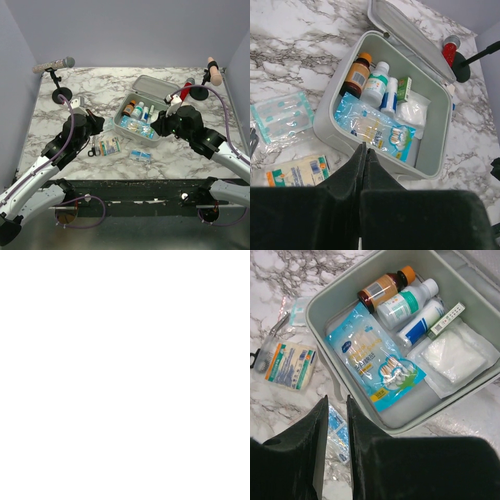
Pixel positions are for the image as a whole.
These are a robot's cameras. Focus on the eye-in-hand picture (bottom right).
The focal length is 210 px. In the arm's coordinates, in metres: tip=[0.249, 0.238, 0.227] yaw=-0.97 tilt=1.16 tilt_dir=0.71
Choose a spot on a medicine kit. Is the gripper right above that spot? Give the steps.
Medicine kit: at (314, 314)
Going straight down, the gripper lands at: (373, 421)
Offset right in the image ≈ -0.083 m
Offset up in the image ≈ 0.174 m
Image right, in the arm's axes = (cos(yaw), sin(yaw)) = (cos(-0.97), sin(-0.97)) = (0.565, -0.825)
Image up, in the arm's axes = (-sin(yaw), cos(yaw)) = (0.825, 0.565)
Move = offset right × image right + offset up × image up = -0.083 × (0.565, -0.825) + 0.174 × (0.825, 0.565) = (0.097, 0.167) m
Goal = tip + move = (0.249, 0.238) + (0.097, 0.167) = (0.346, 0.405) m
Length of the move = √(0.097² + 0.167²) = 0.193 m
Lined up (within 0.02 m)? 0.193 ≥ 0.02, so no
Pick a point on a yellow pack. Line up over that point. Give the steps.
Yellow pack: at (287, 365)
Going straight down, the gripper lands at: (373, 421)
Offset right in the image ≈ -0.166 m
Offset up in the image ≈ 0.113 m
Image right, in the arm's axes = (cos(yaw), sin(yaw)) = (cos(-0.97), sin(-0.97)) = (0.565, -0.825)
Image up, in the arm's axes = (-sin(yaw), cos(yaw)) = (0.825, 0.565)
Move = offset right × image right + offset up × image up = -0.166 × (0.565, -0.825) + 0.113 × (0.825, 0.565) = (-0.001, 0.201) m
Goal = tip + move = (0.249, 0.238) + (-0.001, 0.201) = (0.248, 0.439) m
Length of the move = √((-0.001)² + 0.201²) = 0.201 m
Lined up before moving (within 0.02 m)? 0.201 ≥ 0.02, so no
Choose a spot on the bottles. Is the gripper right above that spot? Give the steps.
Bottles: at (401, 302)
Going straight down, the gripper lands at: (373, 421)
Offset right in the image ≈ 0.061 m
Offset up in the image ≈ 0.180 m
Image right, in the arm's axes = (cos(yaw), sin(yaw)) = (cos(-0.97), sin(-0.97)) = (0.565, -0.825)
Image up, in the arm's axes = (-sin(yaw), cos(yaw)) = (0.825, 0.565)
Move = offset right × image right + offset up × image up = 0.061 × (0.565, -0.825) + 0.180 × (0.825, 0.565) = (0.183, 0.051) m
Goal = tip + move = (0.249, 0.238) + (0.183, 0.051) = (0.432, 0.289) m
Length of the move = √(0.183² + 0.051²) = 0.190 m
Lined up (within 0.02 m)? 0.190 ≥ 0.02, so no
